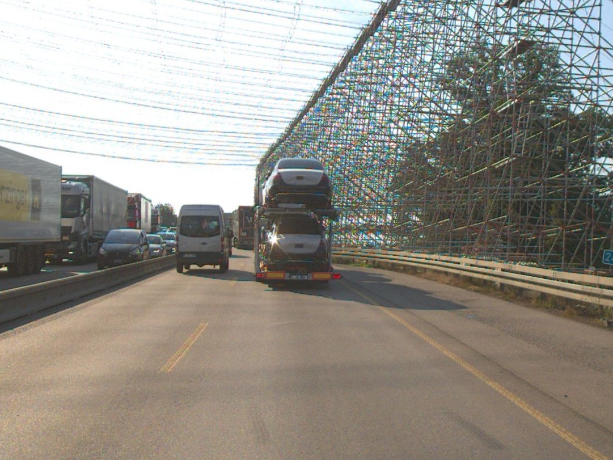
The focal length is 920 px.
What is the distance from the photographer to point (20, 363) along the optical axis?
437 inches

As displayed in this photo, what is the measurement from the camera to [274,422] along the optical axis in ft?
25.6

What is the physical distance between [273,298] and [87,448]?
54.8ft

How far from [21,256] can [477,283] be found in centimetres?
1542

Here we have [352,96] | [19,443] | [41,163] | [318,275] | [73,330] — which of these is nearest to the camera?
[19,443]

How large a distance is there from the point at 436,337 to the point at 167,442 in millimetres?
8543

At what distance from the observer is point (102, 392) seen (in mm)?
9083

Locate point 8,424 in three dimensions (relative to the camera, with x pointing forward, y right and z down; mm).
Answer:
(7586, -2449, 1528)

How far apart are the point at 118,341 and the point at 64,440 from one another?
6.51m

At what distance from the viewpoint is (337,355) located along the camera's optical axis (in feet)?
40.5

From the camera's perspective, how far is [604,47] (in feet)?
107

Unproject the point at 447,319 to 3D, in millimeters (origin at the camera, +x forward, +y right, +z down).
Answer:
(18435, 2855, 1709)

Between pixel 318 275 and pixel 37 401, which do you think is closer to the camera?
pixel 37 401

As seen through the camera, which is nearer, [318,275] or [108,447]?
[108,447]

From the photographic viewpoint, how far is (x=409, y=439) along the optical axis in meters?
7.17

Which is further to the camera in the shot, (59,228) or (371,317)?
(59,228)

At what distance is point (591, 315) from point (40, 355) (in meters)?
12.1

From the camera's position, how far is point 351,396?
9.19 meters

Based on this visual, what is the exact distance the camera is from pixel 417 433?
7405mm

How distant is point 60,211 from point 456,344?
84.1ft

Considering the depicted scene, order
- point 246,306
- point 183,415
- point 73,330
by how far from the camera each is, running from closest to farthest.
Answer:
1. point 183,415
2. point 73,330
3. point 246,306

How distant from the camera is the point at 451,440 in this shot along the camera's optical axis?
7.09 m

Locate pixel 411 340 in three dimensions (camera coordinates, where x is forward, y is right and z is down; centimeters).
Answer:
(1445, 166, 166)
